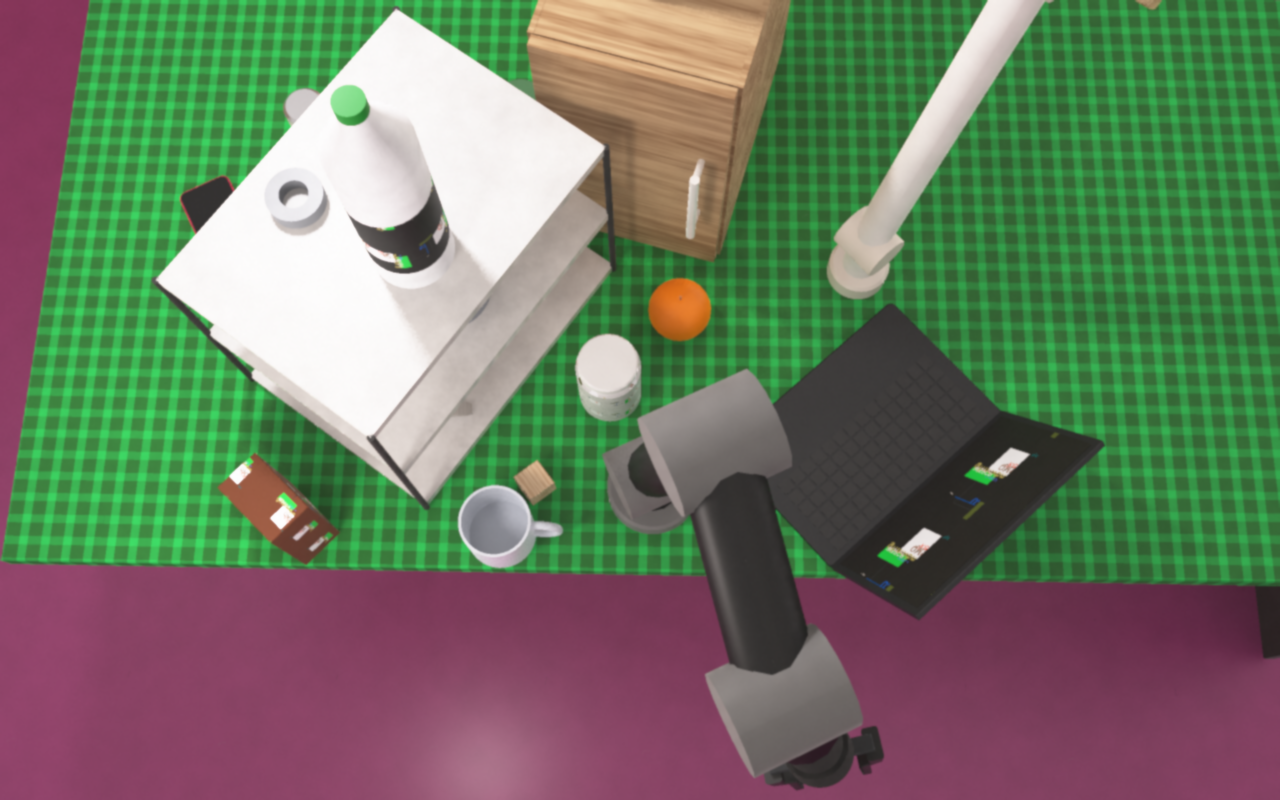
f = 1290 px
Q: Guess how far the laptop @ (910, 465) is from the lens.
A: about 1.64m
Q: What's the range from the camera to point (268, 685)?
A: about 2.42m
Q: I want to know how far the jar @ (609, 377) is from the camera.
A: about 1.55m
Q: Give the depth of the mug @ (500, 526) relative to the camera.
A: about 1.62m
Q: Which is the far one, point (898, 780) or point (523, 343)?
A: point (898, 780)
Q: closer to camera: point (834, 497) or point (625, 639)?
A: point (834, 497)
